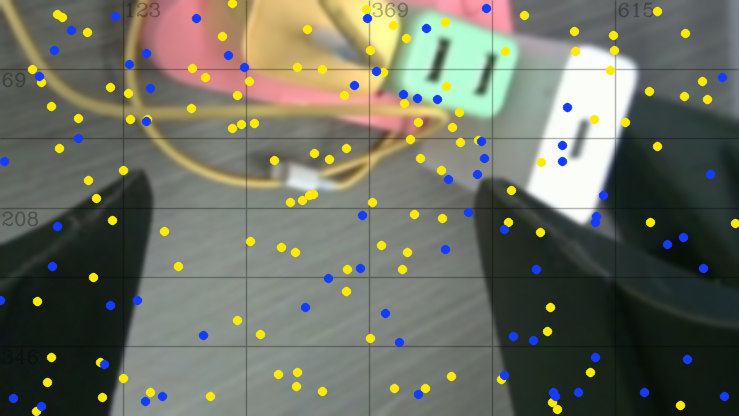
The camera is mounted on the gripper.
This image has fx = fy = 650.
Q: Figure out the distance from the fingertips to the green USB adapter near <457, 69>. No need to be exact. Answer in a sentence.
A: The green USB adapter near <457, 69> sits 58 mm from the gripper's fingertips.
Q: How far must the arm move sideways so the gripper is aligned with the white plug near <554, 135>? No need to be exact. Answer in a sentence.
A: Laterally, the white plug near <554, 135> lies away from the gripper tips by 68 mm right.
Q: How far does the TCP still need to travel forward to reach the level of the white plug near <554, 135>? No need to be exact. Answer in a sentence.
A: Moving straight along its axis, the tool tip reaches the level of the white plug near <554, 135> after 32 mm.
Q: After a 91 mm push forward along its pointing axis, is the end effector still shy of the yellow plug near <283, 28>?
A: nope
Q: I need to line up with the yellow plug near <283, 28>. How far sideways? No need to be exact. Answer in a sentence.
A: The left/right gap between the gripper fingers and the yellow plug near <283, 28> measures 9 mm left.
